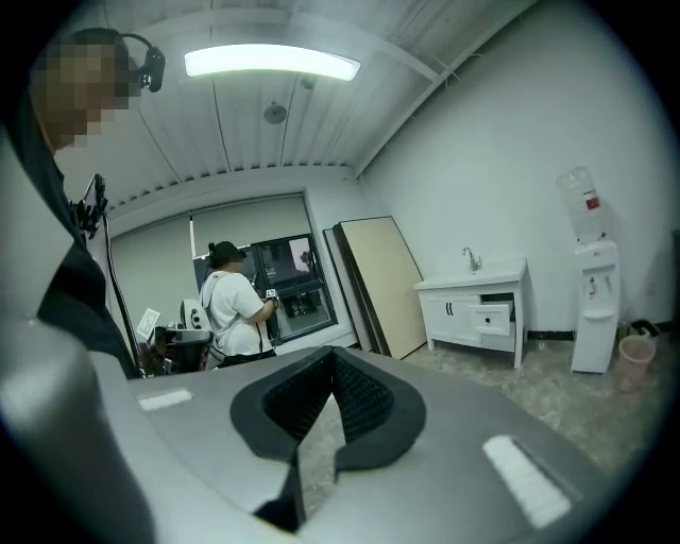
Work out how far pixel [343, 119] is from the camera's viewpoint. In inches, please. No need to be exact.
64in.

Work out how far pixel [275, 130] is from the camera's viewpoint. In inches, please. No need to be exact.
60in.

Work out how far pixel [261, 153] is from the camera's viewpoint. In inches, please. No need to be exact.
72in.

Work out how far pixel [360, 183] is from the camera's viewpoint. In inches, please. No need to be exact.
111in.

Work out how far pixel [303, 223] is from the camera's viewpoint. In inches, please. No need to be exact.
102in.

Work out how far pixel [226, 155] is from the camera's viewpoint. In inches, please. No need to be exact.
63in.

